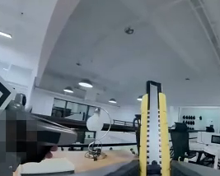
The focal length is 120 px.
Q1. Which of these two is further from the camera: the spot at pixel <114, 17>, the yellow utility knife at <152, 159>?
A) the yellow utility knife at <152, 159>
B) the spot at pixel <114, 17>
A1. B

Q2. I need to know which of the spot at pixel <115, 21> and the spot at pixel <82, 55> is farther from the camera.
A) the spot at pixel <82, 55>
B) the spot at pixel <115, 21>
A2. A

Q3. From the spot at pixel <72, 106>, how far is the yellow utility knife at <152, 159>?
A) 3.59 meters
B) 5.07 meters
C) 7.17 meters
A3. C

Q4. From the camera, how far is the spot at pixel <135, 52>?
A) 3.00 meters
B) 4.21 meters
C) 2.14 meters
A4. B

